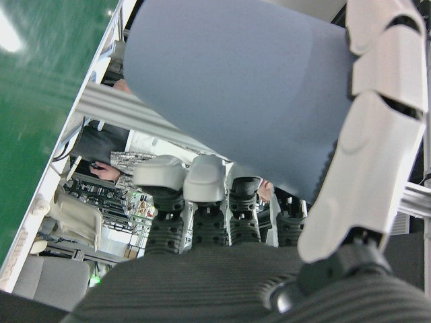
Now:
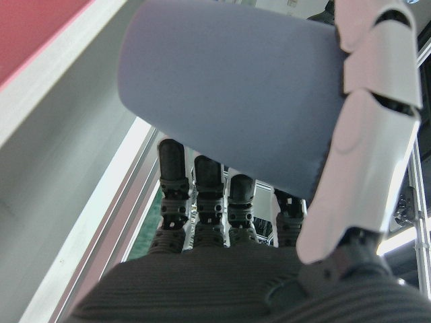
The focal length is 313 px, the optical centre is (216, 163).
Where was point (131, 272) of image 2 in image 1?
on the gripper
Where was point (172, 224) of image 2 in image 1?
moved
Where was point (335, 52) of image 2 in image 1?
moved
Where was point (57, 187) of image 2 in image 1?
out of view
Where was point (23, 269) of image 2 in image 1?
out of view
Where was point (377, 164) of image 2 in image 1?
moved
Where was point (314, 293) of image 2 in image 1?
on the gripper
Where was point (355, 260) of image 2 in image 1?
on the gripper
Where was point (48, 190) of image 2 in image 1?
out of view
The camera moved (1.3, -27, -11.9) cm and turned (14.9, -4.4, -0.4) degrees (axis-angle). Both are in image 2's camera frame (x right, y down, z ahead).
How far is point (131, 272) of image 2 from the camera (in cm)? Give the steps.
Match in image 1: it moves with the camera, so can't triangulate
Depth ≈ 9.7 cm
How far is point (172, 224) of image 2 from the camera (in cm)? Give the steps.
Match in image 1: it moved, so can't triangulate
Depth ≈ 17.5 cm
